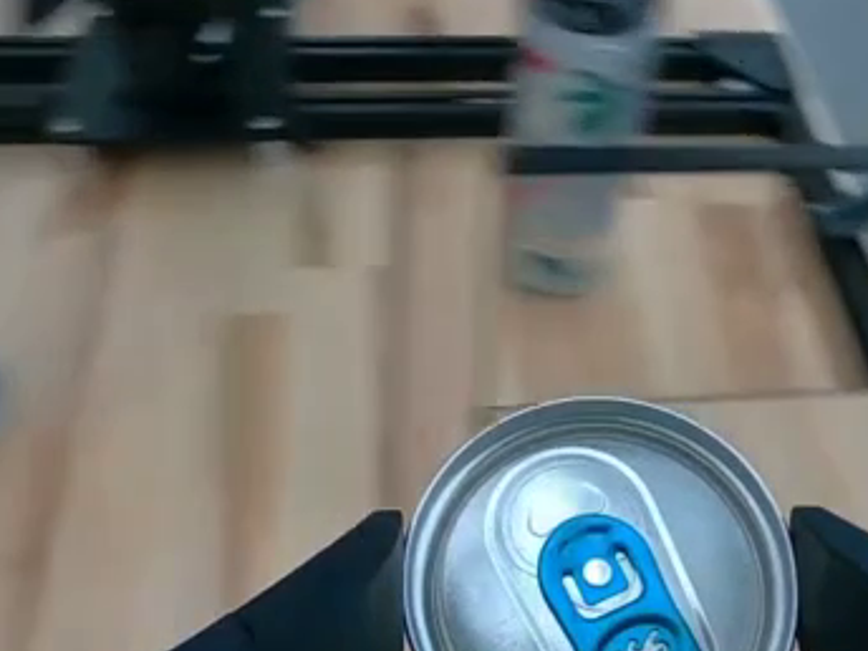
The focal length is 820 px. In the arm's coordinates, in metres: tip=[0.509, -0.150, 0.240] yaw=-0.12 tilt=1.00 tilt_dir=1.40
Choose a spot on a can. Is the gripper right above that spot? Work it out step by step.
Can: pixel (601, 568)
Spot straight below the gripper: (610, 539)
Gap right in the image ~ -0.001 m
Gap up in the image ~ -0.005 m
Image right, in the arm's axes = (cos(yaw), sin(yaw)) = (cos(-0.12), sin(-0.12)) = (0.993, -0.120)
Image up, in the arm's axes = (-sin(yaw), cos(yaw)) = (0.120, 0.993)
Move = gap right * image right + gap up * image up = -0.001 * (0.993, -0.120) + (-0.005) * (0.120, 0.993) = (-0.002, -0.005) m
New position = tip + move = (0.509, -0.150) + (-0.002, -0.005) = (0.507, -0.155) m
Distance to move = sqrt((-0.002)**2 + (-0.005)**2) = 0.005 m
Lined up (within 0.02 m)? 0.005 < 0.02, so yes
